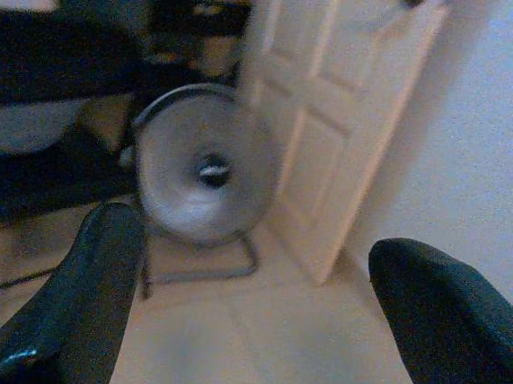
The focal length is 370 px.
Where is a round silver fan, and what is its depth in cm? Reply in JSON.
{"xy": [208, 161], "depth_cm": 94.8}
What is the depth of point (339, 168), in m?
1.009
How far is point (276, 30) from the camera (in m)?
1.203
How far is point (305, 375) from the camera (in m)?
0.893
